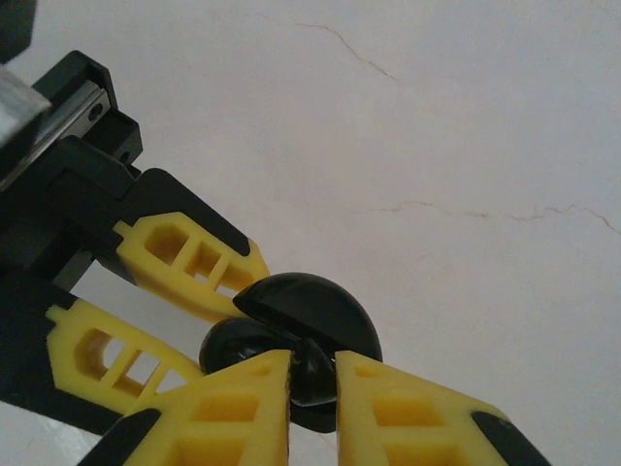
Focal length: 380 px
Operator: Tell me how far into the scene the small black earbud seen at <310, 367> sits, measured from the camera. Answer in inches.
Robot: ~3.8 inches
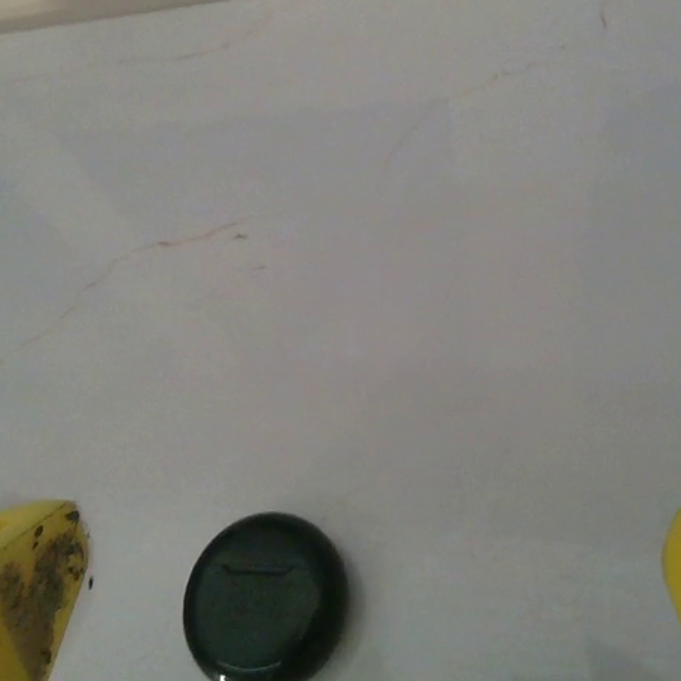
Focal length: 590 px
Operator: Tell me how far into the scene the charging case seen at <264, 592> sits, measured from the camera. Answer in inches.
Robot: ~6.4 inches
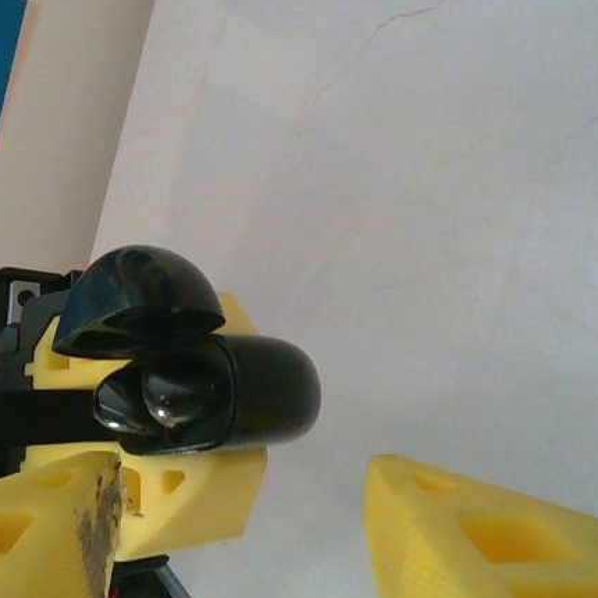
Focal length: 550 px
Operator: Tell me how far into the scene the open charging case seen at <245, 392> sits, measured from the camera. Answer in inches.
Robot: ~3.5 inches
